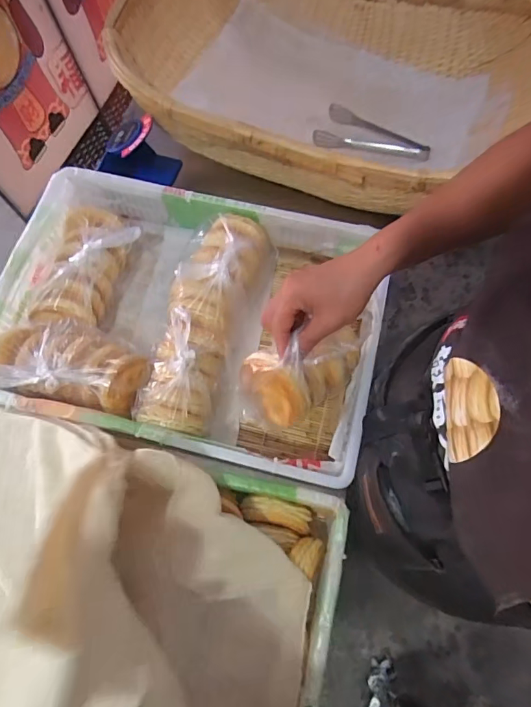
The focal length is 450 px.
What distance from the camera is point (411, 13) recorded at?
34.47 inches

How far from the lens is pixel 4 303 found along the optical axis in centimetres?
72.1

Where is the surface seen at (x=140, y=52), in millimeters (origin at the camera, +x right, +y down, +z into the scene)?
(-237, -572, 839)

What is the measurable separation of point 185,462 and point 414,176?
1.715 feet

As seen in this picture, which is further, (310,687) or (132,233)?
(132,233)

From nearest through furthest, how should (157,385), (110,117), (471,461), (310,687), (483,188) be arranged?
(471,461), (483,188), (310,687), (157,385), (110,117)

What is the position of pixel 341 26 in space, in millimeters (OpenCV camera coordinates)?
(166, -722, 950)

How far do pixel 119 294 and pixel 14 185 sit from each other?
2.847 ft

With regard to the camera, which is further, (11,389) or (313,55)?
(313,55)

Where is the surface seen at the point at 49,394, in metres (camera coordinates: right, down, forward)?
(-0.317, 0.058, 0.690)

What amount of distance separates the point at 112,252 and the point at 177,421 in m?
0.330

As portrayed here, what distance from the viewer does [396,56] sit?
952 mm

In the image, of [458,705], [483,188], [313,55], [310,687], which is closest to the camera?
[483,188]

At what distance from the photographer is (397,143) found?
0.884 metres

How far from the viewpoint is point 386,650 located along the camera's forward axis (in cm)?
136.9

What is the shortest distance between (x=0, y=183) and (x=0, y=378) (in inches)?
38.20

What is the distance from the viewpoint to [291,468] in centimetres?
61.8

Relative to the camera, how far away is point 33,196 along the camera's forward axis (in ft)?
4.847

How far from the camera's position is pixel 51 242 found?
31.32 inches

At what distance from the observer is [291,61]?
0.998m

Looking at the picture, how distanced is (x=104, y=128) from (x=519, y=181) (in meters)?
1.655

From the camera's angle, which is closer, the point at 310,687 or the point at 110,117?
the point at 310,687

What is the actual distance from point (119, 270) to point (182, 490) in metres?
0.426
